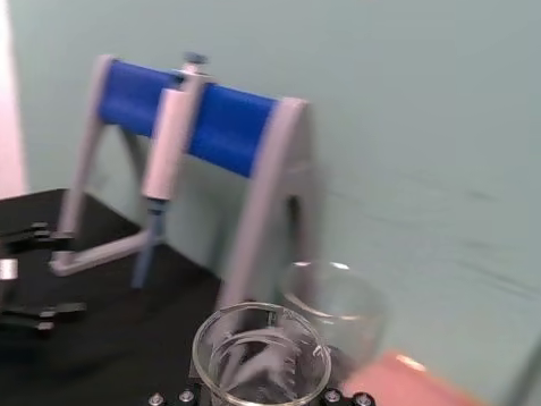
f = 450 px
**Which is closest to the camera between point x=485, y=394 and point x=11, y=279? Tell me briefly.**
point x=11, y=279

**If I'm looking through this camera, how far away is point x=338, y=146? Tell me briefly.**
Point x=338, y=146 sits about 0.446 m away.

**How much farther into the scene does point x=50, y=127 lie than point x=396, y=328? Tell me briefly.**
0.432 m more distance.

**How distant is point x=11, y=279 from point x=259, y=177? Tell me briefly.**
~0.214 m

